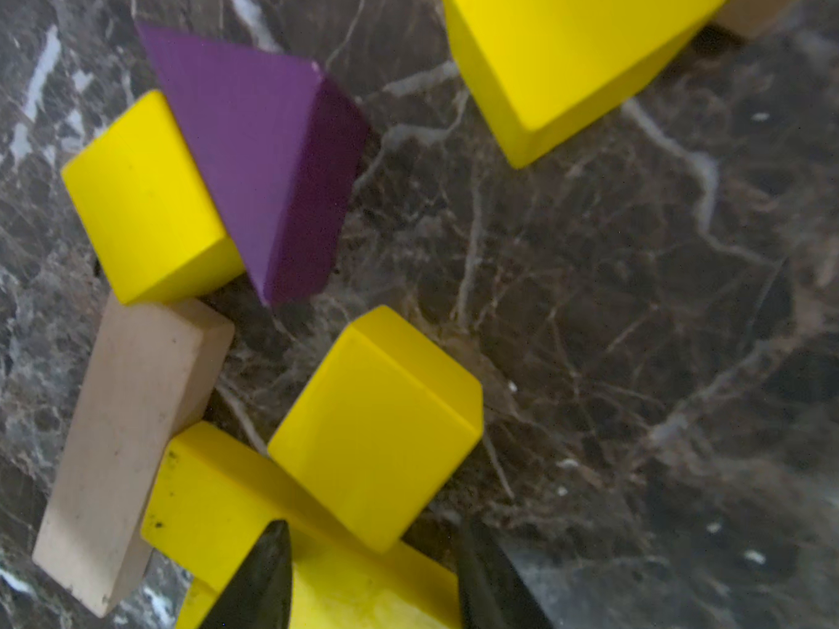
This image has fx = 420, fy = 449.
The yellow block at (163, 246) appears at a camera distance of 8cm.
To bring the tool in line with the yellow block at (163, 246), nudge it left.
